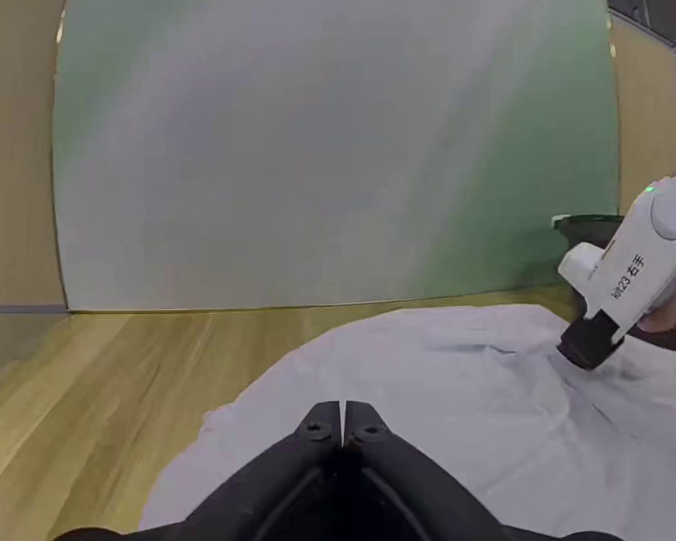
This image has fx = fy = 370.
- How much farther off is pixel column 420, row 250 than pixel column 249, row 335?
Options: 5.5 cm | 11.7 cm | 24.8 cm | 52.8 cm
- 11.7 cm
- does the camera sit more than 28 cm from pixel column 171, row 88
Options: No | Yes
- Yes
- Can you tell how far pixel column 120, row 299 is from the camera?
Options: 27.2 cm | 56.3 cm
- 56.3 cm
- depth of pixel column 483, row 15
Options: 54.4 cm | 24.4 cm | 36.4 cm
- 54.4 cm
